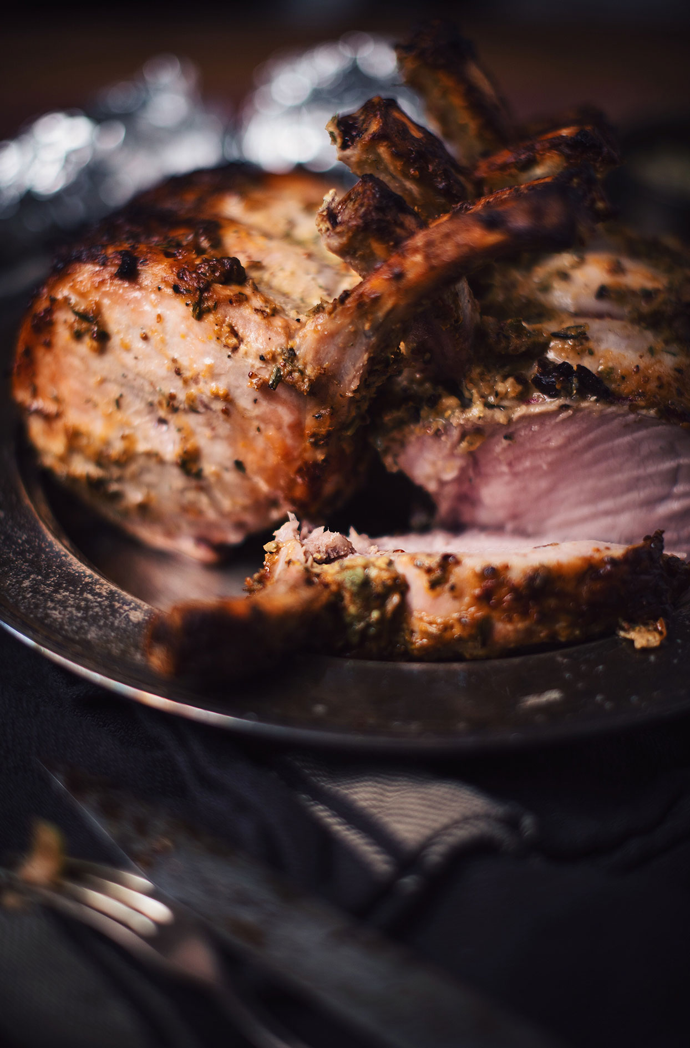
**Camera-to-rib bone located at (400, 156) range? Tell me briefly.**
Estimated at 32.3 cm.

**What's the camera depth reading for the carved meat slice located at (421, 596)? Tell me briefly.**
30.0 cm, roughly.

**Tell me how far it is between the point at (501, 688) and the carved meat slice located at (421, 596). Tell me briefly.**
Roughly 4.0 cm.

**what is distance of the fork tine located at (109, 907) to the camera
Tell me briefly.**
The fork tine located at (109, 907) sits about 25.6 cm away.

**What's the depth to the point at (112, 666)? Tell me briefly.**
Depth: 28.2 cm.

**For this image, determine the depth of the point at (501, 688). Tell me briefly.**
28.3 cm.

